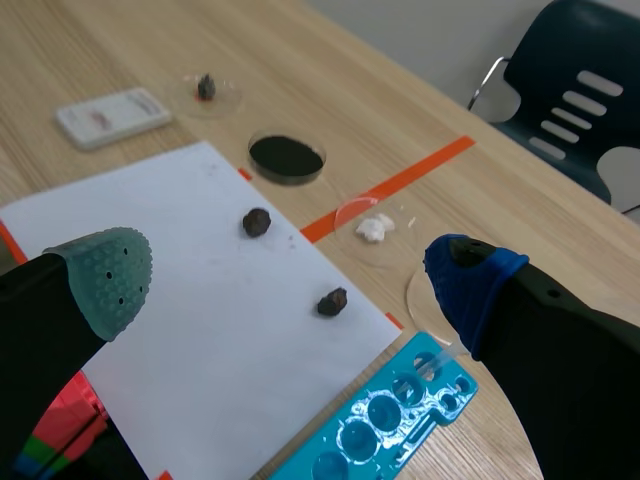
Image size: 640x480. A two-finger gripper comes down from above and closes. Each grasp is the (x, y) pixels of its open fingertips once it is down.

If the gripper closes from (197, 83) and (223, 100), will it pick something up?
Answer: Yes

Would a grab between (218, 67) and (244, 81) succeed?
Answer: No

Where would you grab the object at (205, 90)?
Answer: [[190, 92], [223, 94]]

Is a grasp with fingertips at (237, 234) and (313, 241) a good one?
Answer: No

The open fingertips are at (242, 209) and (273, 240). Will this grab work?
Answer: Yes

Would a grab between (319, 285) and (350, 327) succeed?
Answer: Yes

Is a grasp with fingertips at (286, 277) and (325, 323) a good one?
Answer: No

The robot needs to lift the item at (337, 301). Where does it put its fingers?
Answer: [[320, 289], [344, 326]]

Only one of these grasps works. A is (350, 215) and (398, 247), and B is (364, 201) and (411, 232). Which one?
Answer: A

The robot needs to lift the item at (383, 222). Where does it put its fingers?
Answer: [[347, 230], [401, 230]]

